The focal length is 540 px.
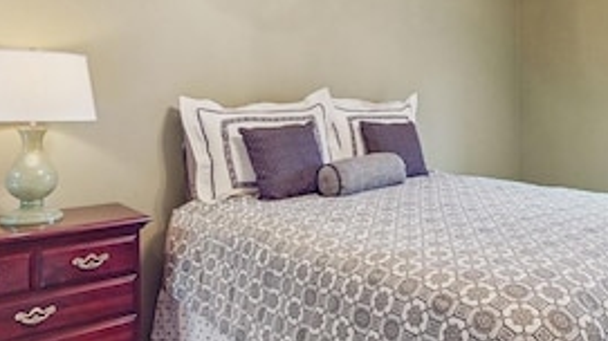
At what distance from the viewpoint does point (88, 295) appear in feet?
7.36

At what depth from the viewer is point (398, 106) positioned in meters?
3.20

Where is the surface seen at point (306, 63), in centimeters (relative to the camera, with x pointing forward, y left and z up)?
(315, -4, 62)

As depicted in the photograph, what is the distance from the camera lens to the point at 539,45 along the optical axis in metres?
3.95

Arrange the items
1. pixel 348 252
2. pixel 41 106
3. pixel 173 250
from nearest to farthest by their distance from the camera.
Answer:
pixel 348 252 < pixel 41 106 < pixel 173 250

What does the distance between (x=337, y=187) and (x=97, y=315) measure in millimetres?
987

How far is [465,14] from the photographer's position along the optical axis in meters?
3.79

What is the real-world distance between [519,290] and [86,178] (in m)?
2.01

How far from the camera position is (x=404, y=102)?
3358 millimetres

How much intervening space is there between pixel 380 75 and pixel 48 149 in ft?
5.97

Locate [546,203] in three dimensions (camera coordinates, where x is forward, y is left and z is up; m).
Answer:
(2.02, -0.98, -0.14)

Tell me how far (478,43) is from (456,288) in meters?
3.08

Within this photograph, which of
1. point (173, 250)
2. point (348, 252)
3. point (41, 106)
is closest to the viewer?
point (348, 252)

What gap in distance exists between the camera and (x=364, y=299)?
147cm

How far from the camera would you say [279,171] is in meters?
2.52

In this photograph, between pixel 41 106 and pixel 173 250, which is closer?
pixel 41 106

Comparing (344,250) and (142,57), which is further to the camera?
(142,57)

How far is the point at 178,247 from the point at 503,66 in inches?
113

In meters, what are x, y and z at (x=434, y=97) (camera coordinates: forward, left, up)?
(3.70, -0.95, 0.52)

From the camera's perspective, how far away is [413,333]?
1.30 m

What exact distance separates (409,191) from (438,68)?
1.54 metres

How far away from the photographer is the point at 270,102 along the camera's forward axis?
305 cm
